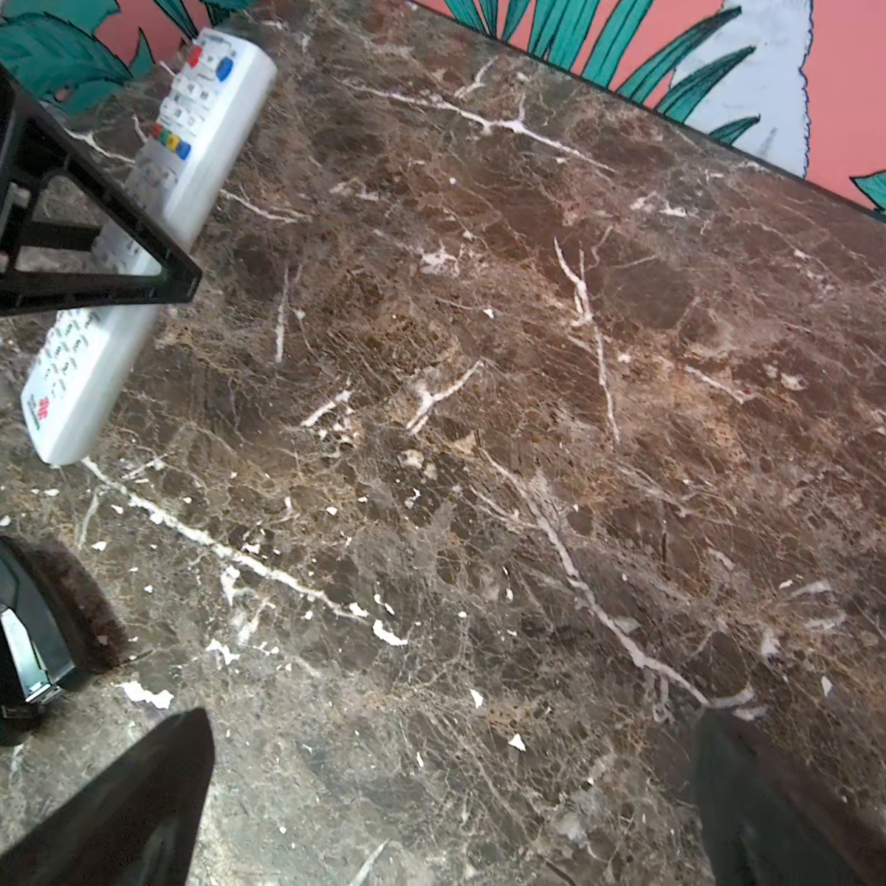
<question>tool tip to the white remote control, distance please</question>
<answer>226 millimetres</answer>
